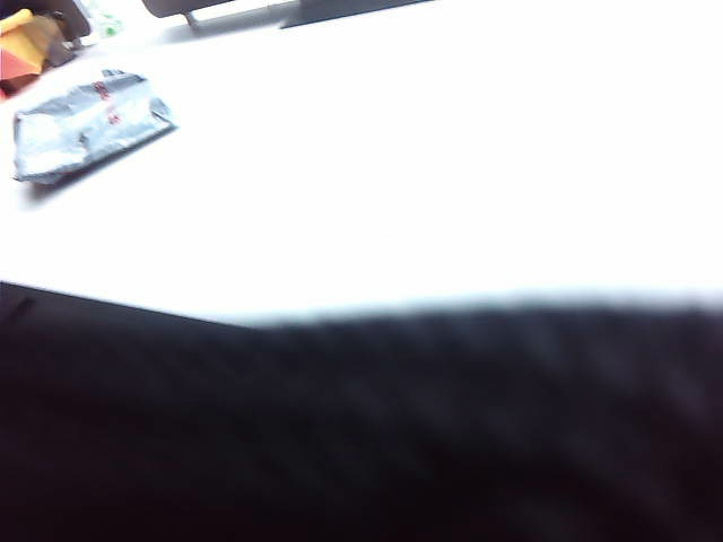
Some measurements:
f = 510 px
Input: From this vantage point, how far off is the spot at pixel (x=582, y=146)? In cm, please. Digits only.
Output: 41.4
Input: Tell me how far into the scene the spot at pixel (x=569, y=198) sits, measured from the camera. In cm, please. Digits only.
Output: 37.6
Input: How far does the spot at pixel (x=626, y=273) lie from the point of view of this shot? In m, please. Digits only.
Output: 0.313
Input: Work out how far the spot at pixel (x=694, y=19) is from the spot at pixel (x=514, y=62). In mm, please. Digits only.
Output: 170
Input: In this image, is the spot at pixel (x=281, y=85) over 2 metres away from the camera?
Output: no
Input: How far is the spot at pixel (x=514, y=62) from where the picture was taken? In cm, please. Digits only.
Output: 54.6
